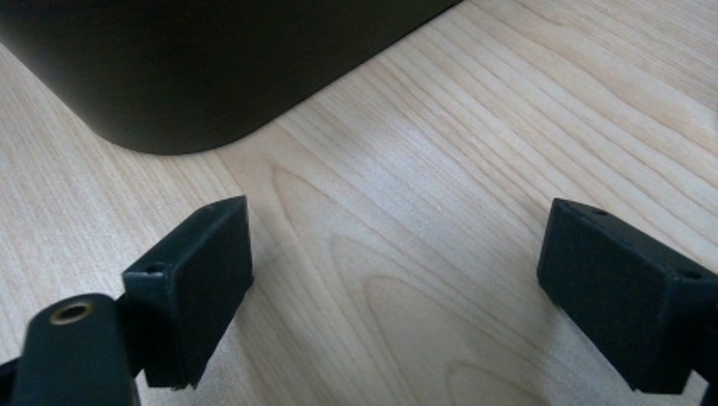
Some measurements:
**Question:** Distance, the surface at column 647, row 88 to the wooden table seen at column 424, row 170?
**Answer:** 91 millimeters.

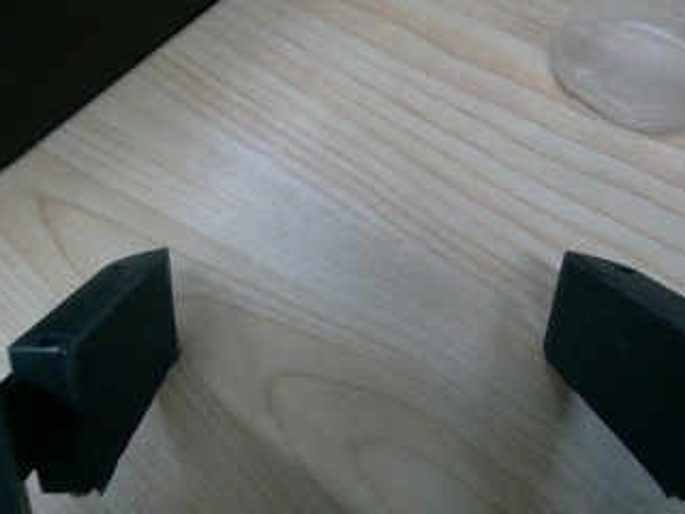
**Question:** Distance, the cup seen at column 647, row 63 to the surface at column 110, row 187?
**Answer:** 161 millimeters.

